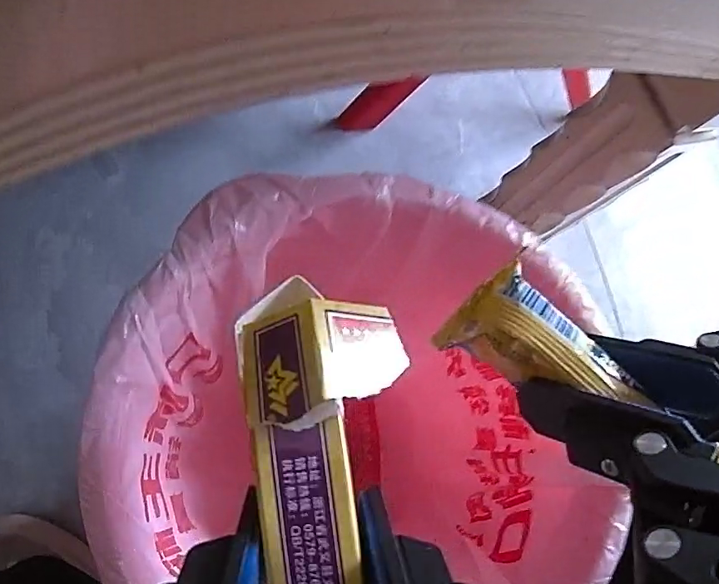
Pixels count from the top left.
Give me the range from the camera to the pink-lined bin located at (151, 442). In mm, please. Return JSON.
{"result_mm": 227}
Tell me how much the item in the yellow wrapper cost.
Can't tell from the photo.
What's the distance from my viewpoint to the yellow wrapper located at (524, 325)? In mm, please. Return JSON.
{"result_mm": 133}
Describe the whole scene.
Two dark grippers hold packaging over a round bin with a pink plastic liner printed with red characters. One holds a torn gold-and-purple box and the other a shiny yellow wrapper. A pale wooden edge crosses the top of the view, with a grey floor, red leg-like pieces and a brown cardboard-like piece beyond the bin.
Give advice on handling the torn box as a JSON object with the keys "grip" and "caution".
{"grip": "Hold it lightly by its flat sides", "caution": "Avoid squeezing hard or pulling on the torn end, as thin card can crush or rip further"}
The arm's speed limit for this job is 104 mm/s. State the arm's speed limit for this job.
The arm's speed limit is 104 mm/s.
Guess how far the spot at (653, 235) is from the lens. In mm, please. Return JSON.
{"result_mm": 616}
Looking at this photo, what's the depth of the gold-and-purple carton located at (308, 510)? In mm, please. Return JSON.
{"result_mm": 91}
